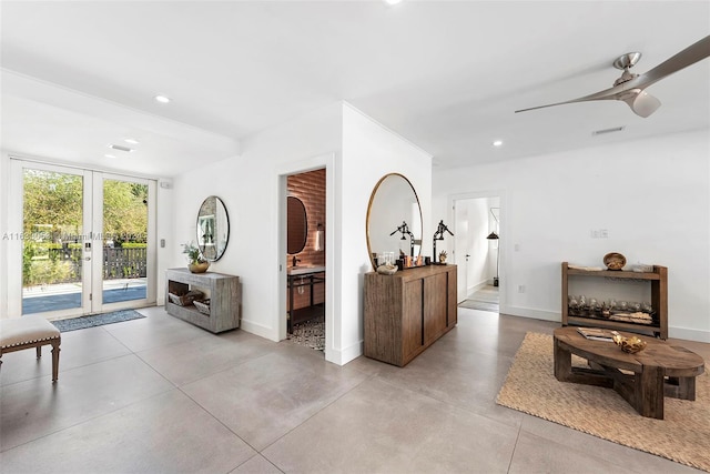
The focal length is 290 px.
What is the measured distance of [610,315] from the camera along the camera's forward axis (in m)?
3.98

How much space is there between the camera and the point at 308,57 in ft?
7.45

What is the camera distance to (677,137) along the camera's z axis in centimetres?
386

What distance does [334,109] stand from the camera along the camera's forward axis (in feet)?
9.96

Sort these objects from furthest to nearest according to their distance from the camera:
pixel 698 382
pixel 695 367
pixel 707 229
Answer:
pixel 707 229, pixel 698 382, pixel 695 367

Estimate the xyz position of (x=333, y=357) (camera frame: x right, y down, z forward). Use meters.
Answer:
(-0.23, 1.27, 3.02)

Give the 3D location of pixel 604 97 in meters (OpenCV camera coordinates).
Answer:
(1.90, -1.07, 2.20)

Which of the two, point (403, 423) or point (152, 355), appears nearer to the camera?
point (403, 423)

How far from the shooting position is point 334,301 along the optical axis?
10.0ft

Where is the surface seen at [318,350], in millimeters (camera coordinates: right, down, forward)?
(-422, 1323, 3357)

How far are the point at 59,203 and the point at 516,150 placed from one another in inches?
286

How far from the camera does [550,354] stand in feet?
10.5

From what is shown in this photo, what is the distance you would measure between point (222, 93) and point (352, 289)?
2.40m

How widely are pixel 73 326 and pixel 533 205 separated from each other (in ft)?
24.1

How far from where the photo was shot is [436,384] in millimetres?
2578

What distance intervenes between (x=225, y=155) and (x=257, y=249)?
1.56m

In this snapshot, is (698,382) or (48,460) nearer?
(48,460)

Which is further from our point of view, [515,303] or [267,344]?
[515,303]

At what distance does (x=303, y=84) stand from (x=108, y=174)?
14.7ft

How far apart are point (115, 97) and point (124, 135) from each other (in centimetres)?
73

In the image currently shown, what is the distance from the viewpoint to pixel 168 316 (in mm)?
4707

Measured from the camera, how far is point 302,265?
4.89m

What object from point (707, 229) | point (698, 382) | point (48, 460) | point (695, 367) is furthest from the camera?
point (707, 229)
